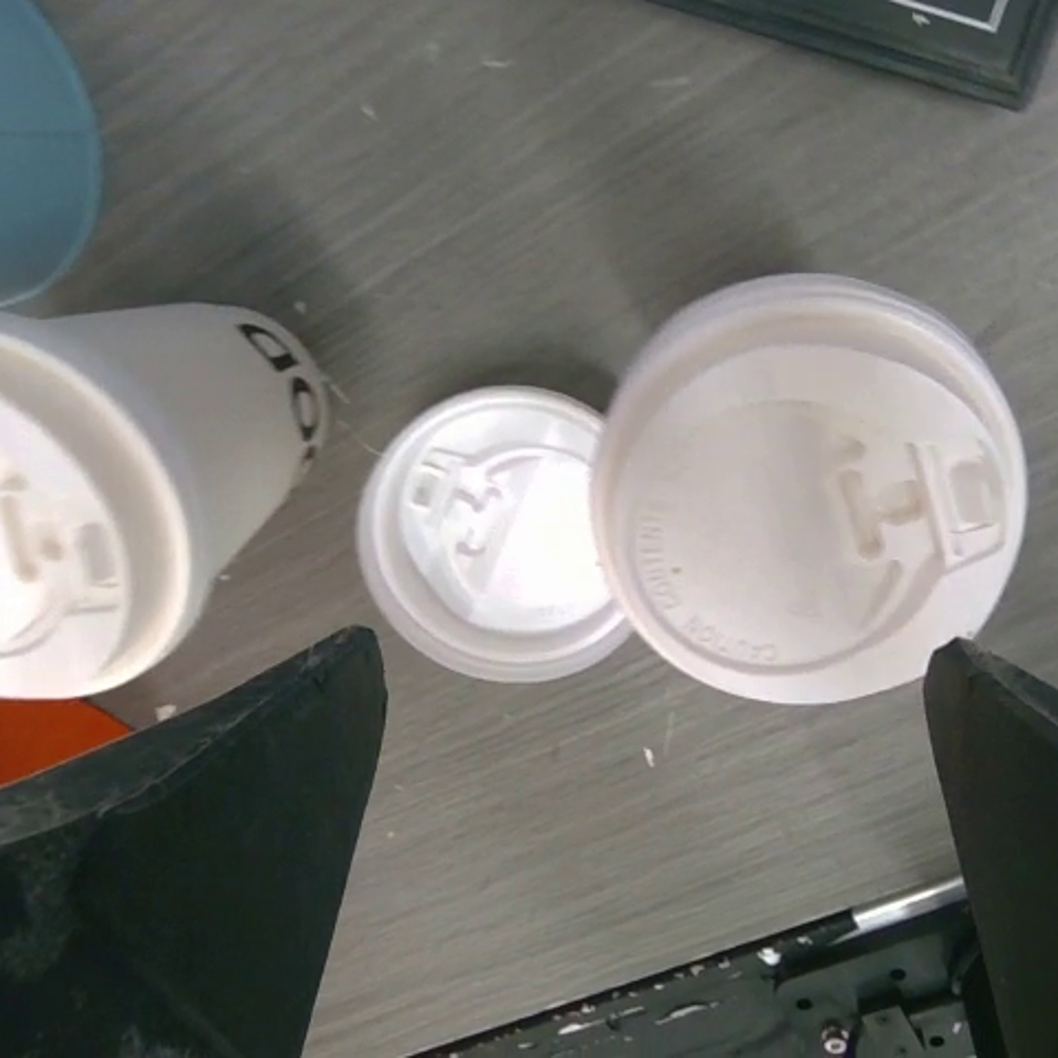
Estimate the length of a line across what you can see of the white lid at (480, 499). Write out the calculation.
Physical size ≈ 9.4 cm
Edges: (467, 393), (504, 679)
Size in the image = √((504 - 467)² + (679 - 393)²) = 288 px
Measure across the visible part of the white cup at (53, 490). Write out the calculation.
Physical size ≈ 8.3 cm
Edges: (49, 319), (59, 696)
Size in the image = √((59 - 49)² + (696 - 319)²) = 377 px
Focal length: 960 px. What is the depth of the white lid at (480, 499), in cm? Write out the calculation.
Distance from the camera = focal length · physical size / size in the image = 960 · 9.4 / 288 = 31.3 cm
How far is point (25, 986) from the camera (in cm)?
6.7
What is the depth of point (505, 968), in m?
0.40
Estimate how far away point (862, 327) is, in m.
0.17
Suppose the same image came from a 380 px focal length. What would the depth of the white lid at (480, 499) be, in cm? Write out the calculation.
Distance from the camera = focal length · physical size / size in the image = 380 · 9.4 / 288 = 12.4 cm
